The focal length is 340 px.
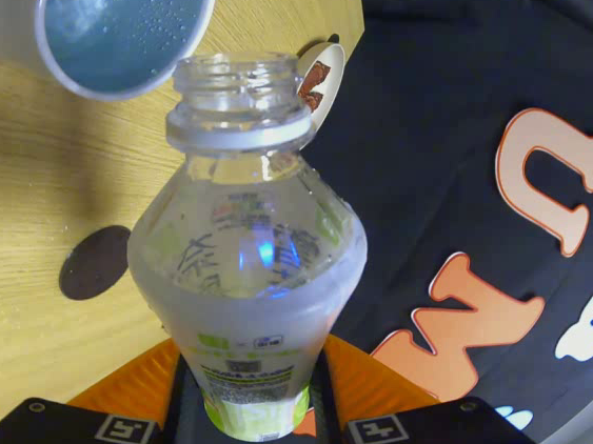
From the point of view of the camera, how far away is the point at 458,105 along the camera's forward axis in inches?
25.34

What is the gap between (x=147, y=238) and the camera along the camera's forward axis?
0.262 feet

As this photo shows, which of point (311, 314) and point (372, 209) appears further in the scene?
point (372, 209)

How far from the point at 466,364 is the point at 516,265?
0.264m

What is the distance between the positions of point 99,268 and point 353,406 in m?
0.325

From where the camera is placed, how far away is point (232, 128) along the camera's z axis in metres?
0.067

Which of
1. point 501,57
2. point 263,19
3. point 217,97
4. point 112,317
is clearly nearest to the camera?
point 217,97

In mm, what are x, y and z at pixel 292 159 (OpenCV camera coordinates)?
(-1, -17, 81)

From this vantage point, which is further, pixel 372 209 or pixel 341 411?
pixel 372 209

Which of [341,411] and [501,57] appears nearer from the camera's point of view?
[341,411]

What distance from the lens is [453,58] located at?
640 mm

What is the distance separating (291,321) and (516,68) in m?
0.855

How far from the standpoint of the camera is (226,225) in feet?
0.246

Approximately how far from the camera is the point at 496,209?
2.068ft

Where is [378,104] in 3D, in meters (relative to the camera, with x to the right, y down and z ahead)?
(0.180, -0.279, 0.678)

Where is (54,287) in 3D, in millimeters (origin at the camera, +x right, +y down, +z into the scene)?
(-233, 81, 273)

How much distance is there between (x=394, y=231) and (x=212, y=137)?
643mm

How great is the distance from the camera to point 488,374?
2.046 feet

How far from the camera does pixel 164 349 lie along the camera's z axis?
0.404 feet

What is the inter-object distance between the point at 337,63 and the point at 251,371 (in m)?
0.589

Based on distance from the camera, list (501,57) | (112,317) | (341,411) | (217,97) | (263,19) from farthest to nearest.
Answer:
1. (501,57)
2. (112,317)
3. (263,19)
4. (341,411)
5. (217,97)

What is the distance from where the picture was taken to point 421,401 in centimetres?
8.8

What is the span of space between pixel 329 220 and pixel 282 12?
1.319ft
